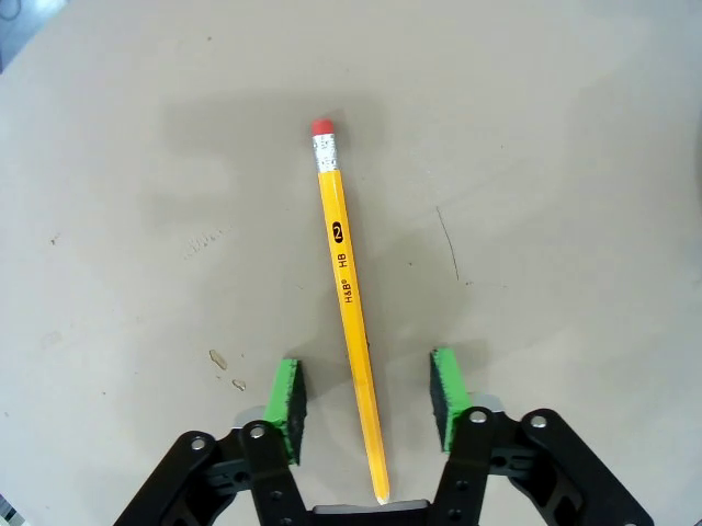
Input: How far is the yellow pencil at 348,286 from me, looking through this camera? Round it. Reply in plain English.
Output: That's 14 cm.
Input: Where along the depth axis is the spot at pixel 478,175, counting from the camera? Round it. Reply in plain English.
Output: 13 cm.
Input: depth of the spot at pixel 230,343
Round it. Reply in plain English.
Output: The spot at pixel 230,343 sits about 15 cm away.
